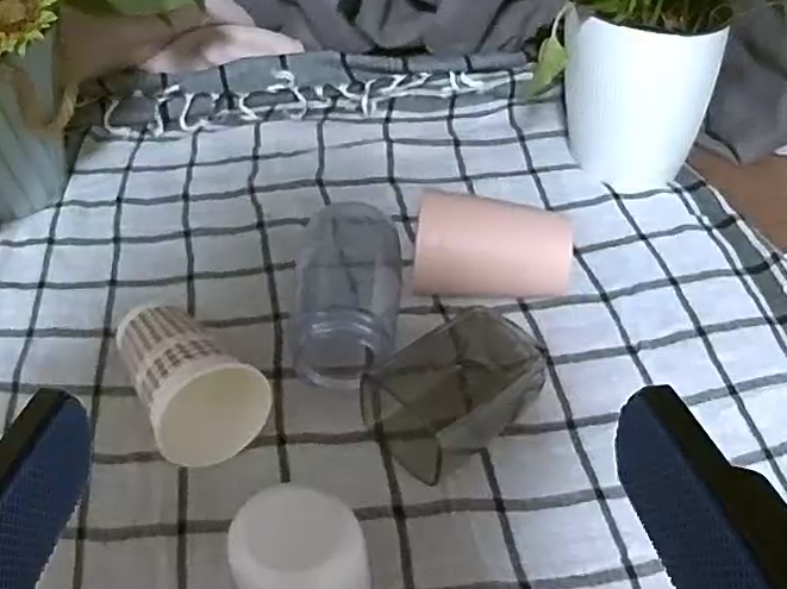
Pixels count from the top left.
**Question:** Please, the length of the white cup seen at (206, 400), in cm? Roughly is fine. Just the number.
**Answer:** 10

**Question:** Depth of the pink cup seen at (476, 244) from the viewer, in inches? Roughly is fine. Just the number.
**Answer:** 19

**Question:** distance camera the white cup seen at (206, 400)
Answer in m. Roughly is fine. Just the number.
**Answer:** 0.38

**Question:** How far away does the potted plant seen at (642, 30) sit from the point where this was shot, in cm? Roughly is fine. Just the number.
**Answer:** 51

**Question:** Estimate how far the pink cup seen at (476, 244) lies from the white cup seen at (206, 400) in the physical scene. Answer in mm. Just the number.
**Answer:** 200

